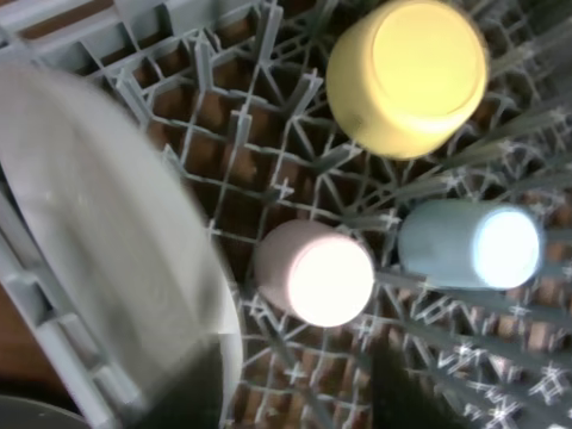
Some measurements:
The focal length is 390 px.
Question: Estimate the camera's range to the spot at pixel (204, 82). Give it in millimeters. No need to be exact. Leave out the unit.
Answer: 320

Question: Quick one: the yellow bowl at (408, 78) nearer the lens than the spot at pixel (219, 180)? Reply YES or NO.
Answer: YES

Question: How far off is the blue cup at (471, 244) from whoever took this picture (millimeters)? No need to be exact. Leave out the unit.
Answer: 254

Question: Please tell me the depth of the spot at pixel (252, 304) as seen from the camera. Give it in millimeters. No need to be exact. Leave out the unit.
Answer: 318

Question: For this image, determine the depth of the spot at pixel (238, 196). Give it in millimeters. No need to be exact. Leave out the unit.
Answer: 325

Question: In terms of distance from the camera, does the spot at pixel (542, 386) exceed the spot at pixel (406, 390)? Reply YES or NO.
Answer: YES

